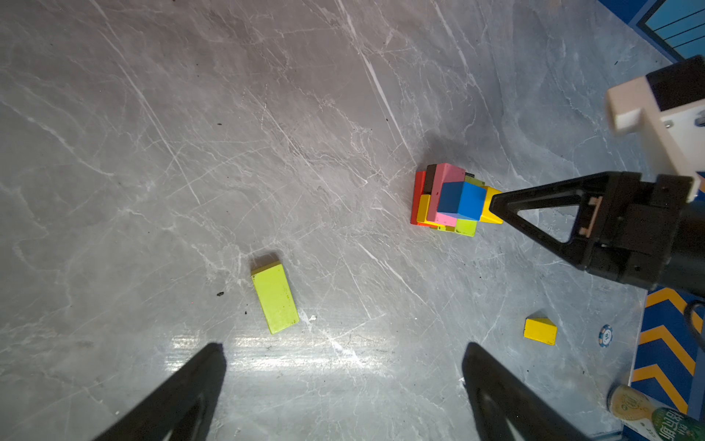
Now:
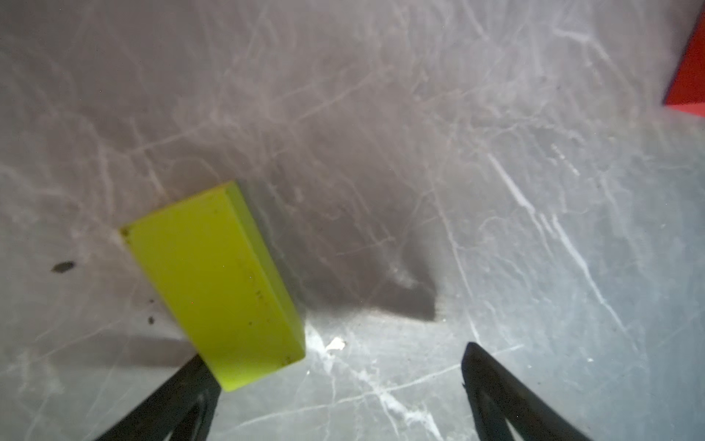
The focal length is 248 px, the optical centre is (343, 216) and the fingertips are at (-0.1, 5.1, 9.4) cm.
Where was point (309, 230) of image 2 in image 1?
[302, 273]
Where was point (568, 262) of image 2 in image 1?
[395, 277]
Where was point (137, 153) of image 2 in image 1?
[250, 254]
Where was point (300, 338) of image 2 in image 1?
[298, 314]
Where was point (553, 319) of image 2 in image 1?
[395, 301]
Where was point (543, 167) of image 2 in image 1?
[377, 245]
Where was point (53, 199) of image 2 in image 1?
[222, 270]
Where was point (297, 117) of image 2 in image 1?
[298, 238]
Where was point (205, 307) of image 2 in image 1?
[272, 301]
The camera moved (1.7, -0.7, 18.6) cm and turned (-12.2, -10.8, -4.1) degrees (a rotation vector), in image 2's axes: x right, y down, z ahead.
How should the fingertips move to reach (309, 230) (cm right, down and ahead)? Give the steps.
Same point in image 1: (302, 273)
Lens distortion: small
With the camera's turn undone = (302, 273) rotated by (12.2, 10.8, 4.1) degrees = (348, 217)
Shift in x = 348 - 309 = 39 px
Pixels from centre = 348 - 343 = 5 px
Depth = (focal length * move right - pixels from centre * move ahead) / shift = (248 * 1.7 - 5 * 18.6) / 39 = (421.6 - 93) / 39 = 328.6 / 39 = 8.4 cm
Right of the camera = (x - centre x) * depth / focal length = (309 - 343) * 8.4 / 248 = -1.2 cm
Down from the camera = (y - centre y) * depth / focal length = (230 - 216) * 8.4 / 248 = 0.5 cm
From the fingertips = (right, down, depth) - fingertips = (-1.2, 0.5, 8.4) - (-0.1, 5.1, 9.4) = (-1.1, -4.6, -1.0) cm
Would the fingertips close on that exact spot? no
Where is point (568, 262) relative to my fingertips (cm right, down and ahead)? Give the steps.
Same point in image 1: (395, 277)
Lens distortion: small
With the camera's turn undone = (395, 277) rotated by (12.2, 10.8, 4.1) degrees = (441, 230)
Shift in x = 441 - 568 = -127 px
Pixels from centre = 441 - 343 = 98 px
Depth = (focal length * move right - pixels from centre * move ahead) / shift = (248 * 1.7 - 98 * 18.6) / (-127) = (421.6 - 1822.8) / (-127) = -1401.2 / (-127) = 11.0 cm
Right of the camera ~ 10.1 cm
Down from the camera ~ 1.9 cm
From the fingertips = (right, down, depth) - fingertips = (10.1, 1.9, 11.0) - (-0.1, 5.1, 9.4) = (10.2, -3.2, 1.6) cm
Would the fingertips close on that exact spot? no
